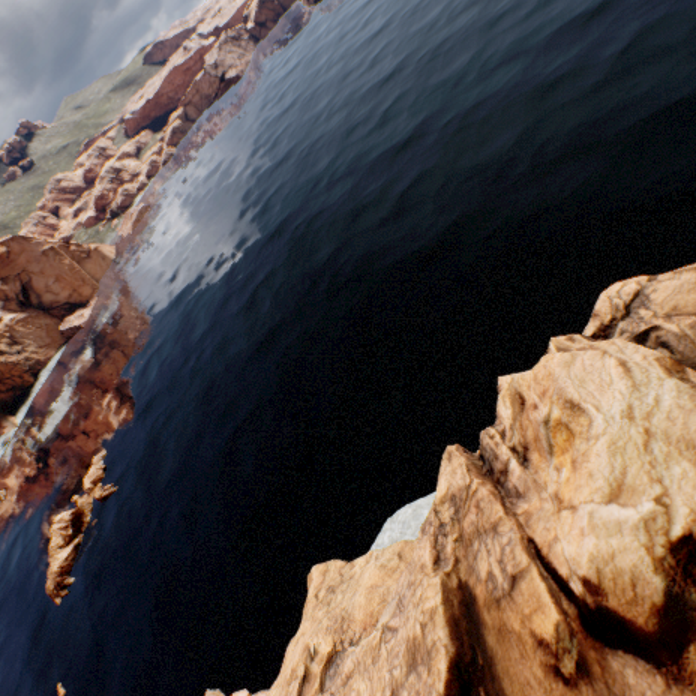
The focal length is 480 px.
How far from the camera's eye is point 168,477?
45.8m

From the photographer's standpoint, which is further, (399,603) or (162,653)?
(162,653)

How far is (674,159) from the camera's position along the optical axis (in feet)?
106

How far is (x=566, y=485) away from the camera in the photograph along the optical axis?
10.7 m

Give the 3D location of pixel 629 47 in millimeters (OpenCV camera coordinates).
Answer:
(22207, -23922, 41158)

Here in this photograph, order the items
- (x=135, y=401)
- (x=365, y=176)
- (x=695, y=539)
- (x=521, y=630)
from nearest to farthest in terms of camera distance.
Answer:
1. (x=695, y=539)
2. (x=521, y=630)
3. (x=365, y=176)
4. (x=135, y=401)

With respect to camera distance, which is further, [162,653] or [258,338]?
[258,338]

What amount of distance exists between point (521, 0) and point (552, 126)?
26.4 metres

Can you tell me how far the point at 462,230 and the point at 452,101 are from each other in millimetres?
21569

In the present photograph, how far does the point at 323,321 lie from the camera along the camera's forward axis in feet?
148

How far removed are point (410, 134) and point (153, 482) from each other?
4664 centimetres

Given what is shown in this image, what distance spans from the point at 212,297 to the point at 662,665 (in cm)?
6124

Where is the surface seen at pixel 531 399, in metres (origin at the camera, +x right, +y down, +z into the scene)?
(4.81, 1.40, 13.08)

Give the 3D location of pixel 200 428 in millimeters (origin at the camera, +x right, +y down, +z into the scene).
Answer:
(-15163, 8193, 47401)

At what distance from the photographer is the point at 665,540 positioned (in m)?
8.49

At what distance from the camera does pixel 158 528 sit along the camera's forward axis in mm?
42197

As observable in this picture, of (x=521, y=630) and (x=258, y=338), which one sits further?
(x=258, y=338)

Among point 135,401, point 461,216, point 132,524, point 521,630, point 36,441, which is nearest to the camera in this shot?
point 521,630

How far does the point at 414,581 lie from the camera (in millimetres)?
14171

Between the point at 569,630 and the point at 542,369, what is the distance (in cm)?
616

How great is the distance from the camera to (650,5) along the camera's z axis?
42.6 meters

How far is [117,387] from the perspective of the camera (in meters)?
66.2

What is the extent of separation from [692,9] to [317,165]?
40.8m
